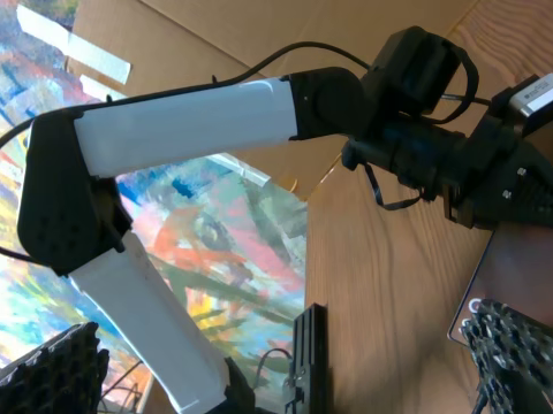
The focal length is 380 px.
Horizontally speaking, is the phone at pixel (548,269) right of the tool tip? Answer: yes
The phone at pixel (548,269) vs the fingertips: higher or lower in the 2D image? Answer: In the 2D image, the phone at pixel (548,269) appears higher than the fingertips.
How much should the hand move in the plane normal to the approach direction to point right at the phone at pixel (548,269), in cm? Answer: Shift 21.5 centimeters right and 9.4 centimeters down.
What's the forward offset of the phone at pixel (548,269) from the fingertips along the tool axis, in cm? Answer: That'd be 17.0 centimeters.
